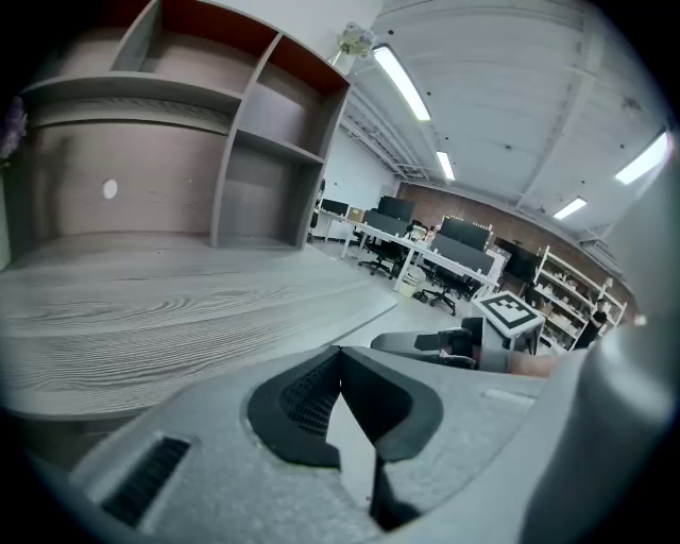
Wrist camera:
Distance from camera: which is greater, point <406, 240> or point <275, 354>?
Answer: point <406, 240>
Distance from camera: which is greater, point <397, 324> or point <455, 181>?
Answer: point <455, 181>
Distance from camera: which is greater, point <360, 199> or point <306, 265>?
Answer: point <360, 199>
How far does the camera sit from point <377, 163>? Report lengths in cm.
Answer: 409 centimeters
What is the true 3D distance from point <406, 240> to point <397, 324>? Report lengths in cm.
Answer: 124 centimeters
